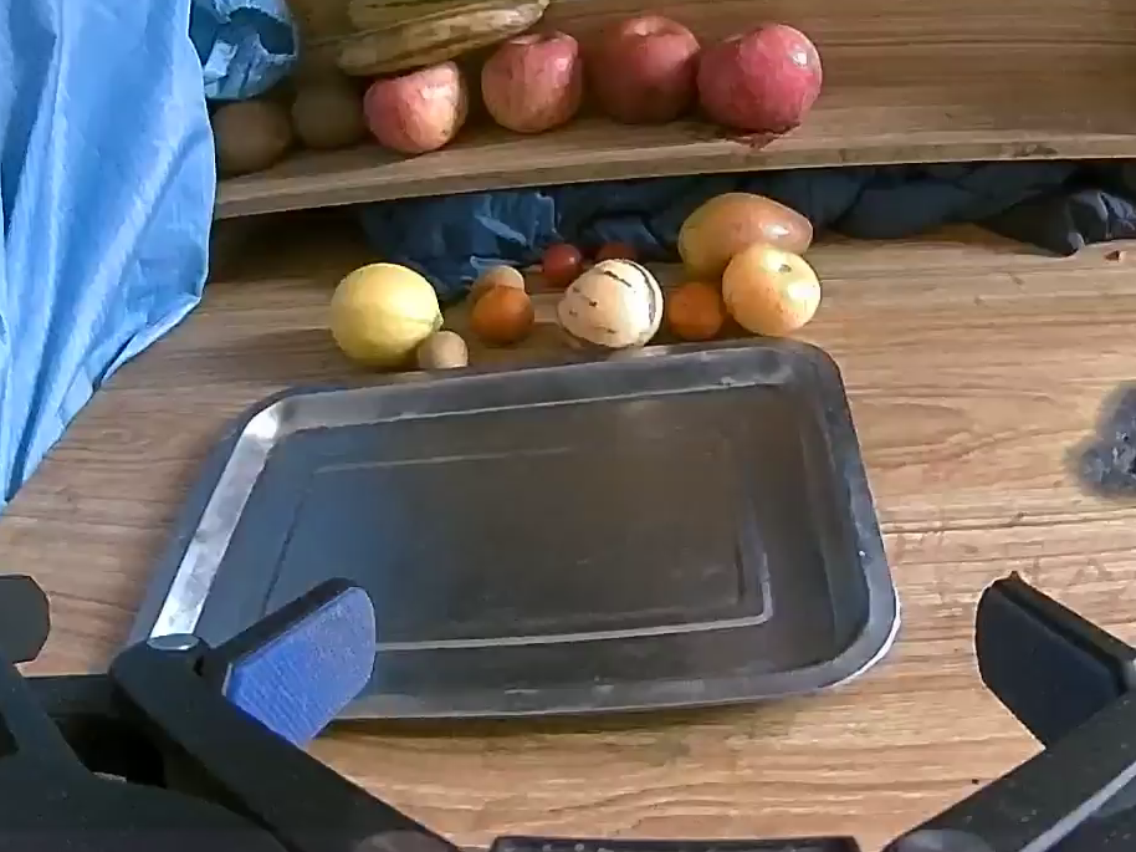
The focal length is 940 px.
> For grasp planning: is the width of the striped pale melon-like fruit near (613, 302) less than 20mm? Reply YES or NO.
NO.
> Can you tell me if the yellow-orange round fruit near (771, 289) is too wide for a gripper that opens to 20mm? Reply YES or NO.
YES.
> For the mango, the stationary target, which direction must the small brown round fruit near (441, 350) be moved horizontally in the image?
Right.
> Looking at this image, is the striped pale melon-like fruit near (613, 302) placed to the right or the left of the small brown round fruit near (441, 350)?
Right.
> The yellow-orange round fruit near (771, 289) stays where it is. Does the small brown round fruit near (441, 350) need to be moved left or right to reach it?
Right.
